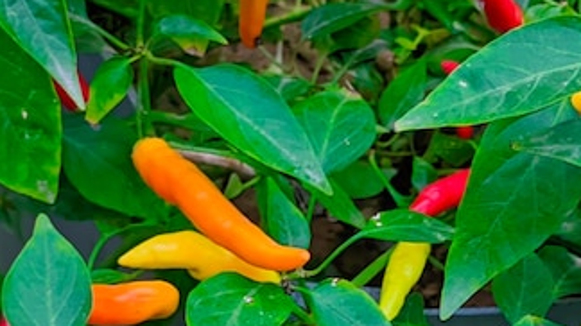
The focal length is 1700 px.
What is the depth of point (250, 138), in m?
0.548
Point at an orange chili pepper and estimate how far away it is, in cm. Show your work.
Position in the image: (210, 206)
Edge pixels: (135, 147), (294, 269)
Size in the image = √((294 - 135)² + (269 - 147)²) = 200 px
Real size ≈ 6.9 cm
Distance from the camera = focal length · real size / size in the image = 1700 · 6.9 / 200 = 58.6 cm
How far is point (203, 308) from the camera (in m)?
0.535
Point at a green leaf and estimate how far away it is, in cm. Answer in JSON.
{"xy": [526, 72], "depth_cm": 51.6}
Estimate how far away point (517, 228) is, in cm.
56.4
